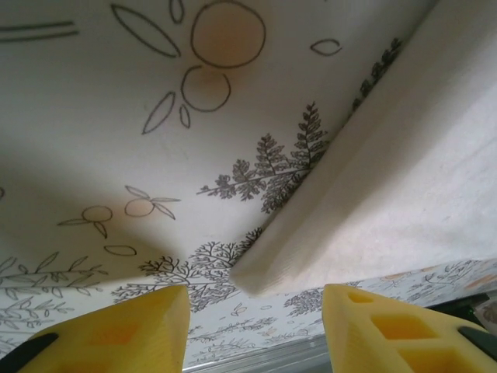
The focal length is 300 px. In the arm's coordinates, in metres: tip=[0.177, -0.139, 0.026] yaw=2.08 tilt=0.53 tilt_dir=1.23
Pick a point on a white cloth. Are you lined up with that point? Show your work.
White cloth: pixel (399, 197)
Going straight down, the gripper lands at: (242, 263)
Error right in the image ≈ 0.048 m
Error up in the image ≈ 0.022 m
Image right, in the arm's axes = (cos(yaw), sin(yaw)) = (cos(2.08), sin(2.08)) = (-0.487, 0.873)
Image up, in the arm's axes = (-sin(yaw), cos(yaw)) = (-0.873, -0.487)
Move = error right × image right + error up × image up = 0.048 × (-0.487, 0.873) + 0.022 × (-0.873, -0.487) = (-0.043, 0.031) m
New position = tip + move = (0.177, -0.139) + (-0.043, 0.031) = (0.134, -0.108) m
Distance to move = √((-0.043)² + 0.031²) = 0.053 m
Lined up (within 0.02 m)? 0.053 ≥ 0.02, so no
